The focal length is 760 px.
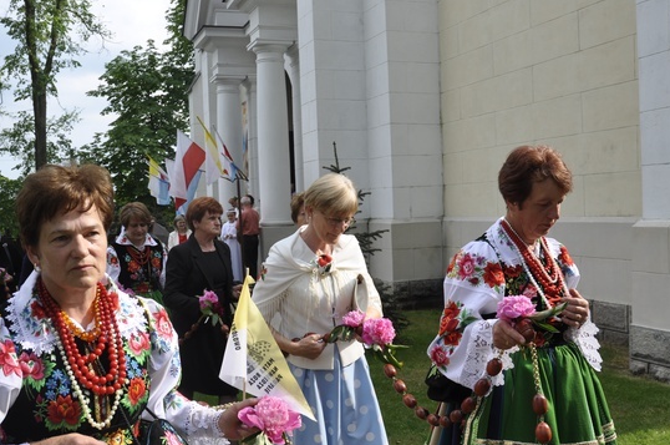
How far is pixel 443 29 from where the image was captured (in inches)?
516

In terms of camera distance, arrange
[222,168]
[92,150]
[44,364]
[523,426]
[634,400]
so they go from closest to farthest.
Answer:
1. [44,364]
2. [523,426]
3. [634,400]
4. [222,168]
5. [92,150]

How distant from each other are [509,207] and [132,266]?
4765 mm

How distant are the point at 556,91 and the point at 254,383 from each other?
8.66 metres

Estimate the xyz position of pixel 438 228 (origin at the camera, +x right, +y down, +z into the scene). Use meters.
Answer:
(1.78, 0.11, 13.17)

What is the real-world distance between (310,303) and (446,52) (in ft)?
31.7

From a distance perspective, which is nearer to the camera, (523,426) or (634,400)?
(523,426)

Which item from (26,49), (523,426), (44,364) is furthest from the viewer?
(26,49)

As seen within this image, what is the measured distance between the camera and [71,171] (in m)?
2.33

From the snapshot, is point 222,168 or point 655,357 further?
point 222,168

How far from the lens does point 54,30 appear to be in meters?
26.4

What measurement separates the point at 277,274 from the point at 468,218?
863cm

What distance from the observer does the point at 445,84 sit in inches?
519

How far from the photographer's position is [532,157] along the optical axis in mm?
3376

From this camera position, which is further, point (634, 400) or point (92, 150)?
point (92, 150)

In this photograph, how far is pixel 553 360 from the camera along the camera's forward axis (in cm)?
338

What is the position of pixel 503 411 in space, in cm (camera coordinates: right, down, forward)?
(73, 82, 330)

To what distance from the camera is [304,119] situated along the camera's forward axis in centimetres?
1401

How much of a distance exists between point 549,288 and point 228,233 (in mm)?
12039

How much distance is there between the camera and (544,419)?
3239mm

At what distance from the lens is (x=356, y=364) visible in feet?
14.2

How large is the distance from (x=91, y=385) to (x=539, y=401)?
184 centimetres

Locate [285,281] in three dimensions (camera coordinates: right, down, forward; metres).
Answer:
(-0.28, 0.33, 4.27)
